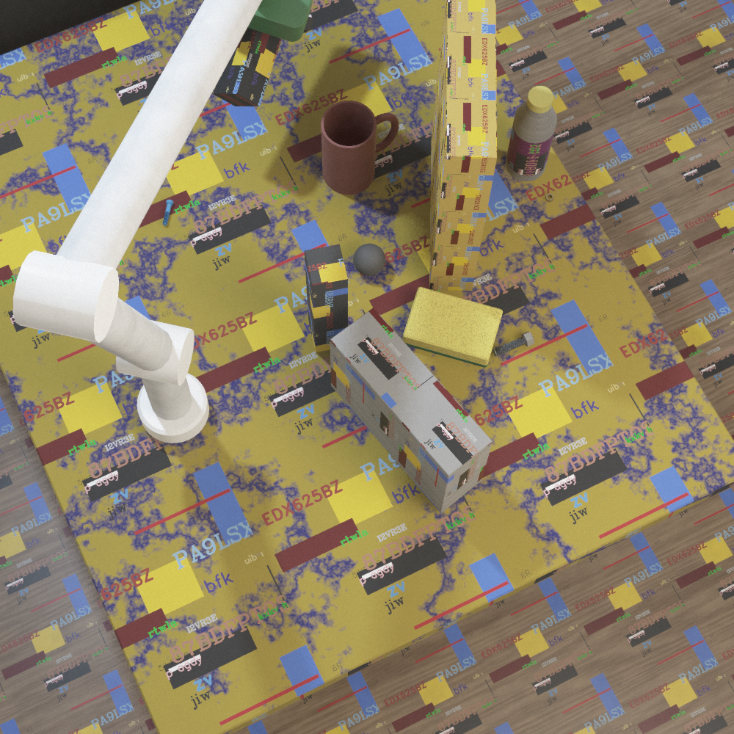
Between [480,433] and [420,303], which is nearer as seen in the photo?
[480,433]

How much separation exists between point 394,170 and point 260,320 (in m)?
0.267

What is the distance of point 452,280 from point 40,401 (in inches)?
20.33

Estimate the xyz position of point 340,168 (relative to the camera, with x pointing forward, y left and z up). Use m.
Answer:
(1.773, 0.032, 0.244)

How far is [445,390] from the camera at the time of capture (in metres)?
1.581

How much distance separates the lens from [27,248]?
1798mm

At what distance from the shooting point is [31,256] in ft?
3.817

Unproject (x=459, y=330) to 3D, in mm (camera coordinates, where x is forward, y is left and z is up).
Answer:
(1734, -111, 44)

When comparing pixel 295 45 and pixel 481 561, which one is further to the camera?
pixel 295 45

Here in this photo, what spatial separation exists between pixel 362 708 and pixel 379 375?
34.41 inches

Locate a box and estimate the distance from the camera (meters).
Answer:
[326,294], 1.603 meters

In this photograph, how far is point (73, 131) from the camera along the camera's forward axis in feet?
6.109

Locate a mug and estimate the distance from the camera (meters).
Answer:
(351,131), 1.810 meters

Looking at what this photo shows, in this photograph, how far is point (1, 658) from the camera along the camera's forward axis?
2303 millimetres

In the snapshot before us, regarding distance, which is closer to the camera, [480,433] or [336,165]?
[480,433]

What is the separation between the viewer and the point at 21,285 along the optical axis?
1.150m

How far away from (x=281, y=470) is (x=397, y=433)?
0.164 metres

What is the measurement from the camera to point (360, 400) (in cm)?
166.0

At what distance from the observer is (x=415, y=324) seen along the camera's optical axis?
5.696ft
